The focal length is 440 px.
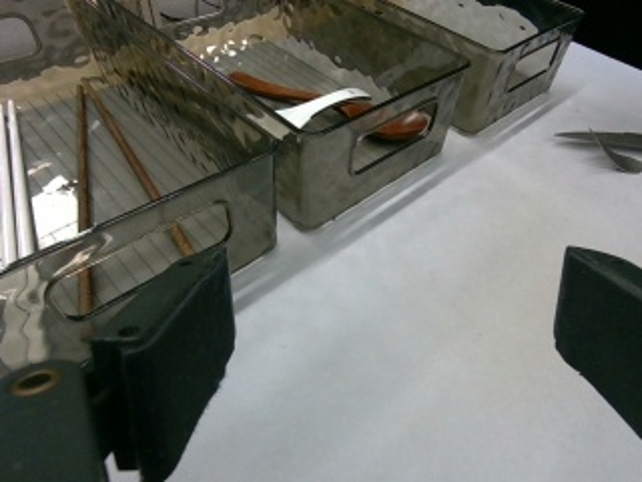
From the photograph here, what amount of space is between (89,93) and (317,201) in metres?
0.241

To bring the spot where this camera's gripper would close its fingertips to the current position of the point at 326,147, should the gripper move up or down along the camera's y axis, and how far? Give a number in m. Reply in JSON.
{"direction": "up", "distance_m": 0.059}

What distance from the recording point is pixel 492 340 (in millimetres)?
238

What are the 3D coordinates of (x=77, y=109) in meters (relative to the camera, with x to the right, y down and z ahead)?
(-0.191, -0.104, 0.360)

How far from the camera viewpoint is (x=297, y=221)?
0.931 feet

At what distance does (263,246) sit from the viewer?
0.866ft

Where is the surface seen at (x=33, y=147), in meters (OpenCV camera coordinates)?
(-0.205, -0.067, 0.330)

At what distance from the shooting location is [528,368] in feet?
0.742

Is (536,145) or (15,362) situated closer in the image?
(15,362)

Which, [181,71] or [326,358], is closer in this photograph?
[326,358]

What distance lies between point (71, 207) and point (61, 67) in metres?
0.154

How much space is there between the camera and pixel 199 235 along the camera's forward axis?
27.9 cm

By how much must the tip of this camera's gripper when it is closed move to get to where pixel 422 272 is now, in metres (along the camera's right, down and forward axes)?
(0.044, 0.012, 0.157)

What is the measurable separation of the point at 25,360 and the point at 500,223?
0.918ft

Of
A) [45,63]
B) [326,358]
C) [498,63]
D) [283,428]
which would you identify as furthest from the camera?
[45,63]

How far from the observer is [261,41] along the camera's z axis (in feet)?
1.520

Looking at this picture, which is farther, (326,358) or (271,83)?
(271,83)

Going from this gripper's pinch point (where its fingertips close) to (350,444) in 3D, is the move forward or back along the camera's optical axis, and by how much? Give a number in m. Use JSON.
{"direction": "forward", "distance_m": 0.087}

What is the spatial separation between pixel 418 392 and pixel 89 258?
6.39 inches

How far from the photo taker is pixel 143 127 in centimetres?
35.1

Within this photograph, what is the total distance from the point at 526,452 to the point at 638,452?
0.058m

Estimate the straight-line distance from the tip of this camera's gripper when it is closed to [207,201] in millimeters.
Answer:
124

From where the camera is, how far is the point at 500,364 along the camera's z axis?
0.747ft

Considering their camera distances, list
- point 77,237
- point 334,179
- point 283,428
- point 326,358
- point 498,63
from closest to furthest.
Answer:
point 77,237 → point 283,428 → point 326,358 → point 334,179 → point 498,63

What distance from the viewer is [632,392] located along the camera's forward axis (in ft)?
0.231

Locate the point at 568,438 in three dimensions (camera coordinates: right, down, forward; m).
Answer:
(0.122, 0.097, 0.202)

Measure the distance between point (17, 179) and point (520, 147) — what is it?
0.377 meters
